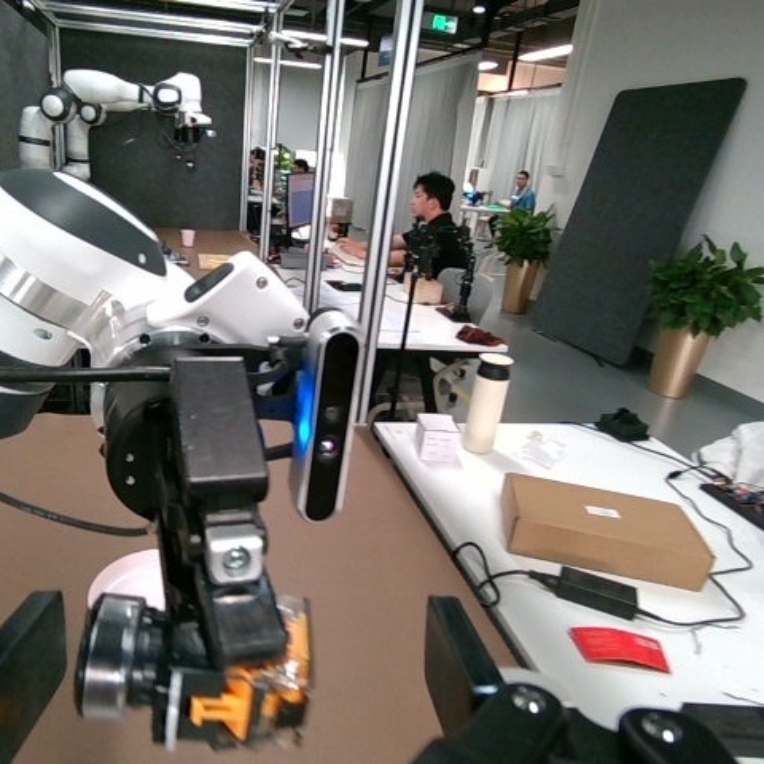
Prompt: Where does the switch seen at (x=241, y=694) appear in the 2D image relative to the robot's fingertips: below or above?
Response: Below.

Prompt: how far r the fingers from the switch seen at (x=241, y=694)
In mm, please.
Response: 105 mm.

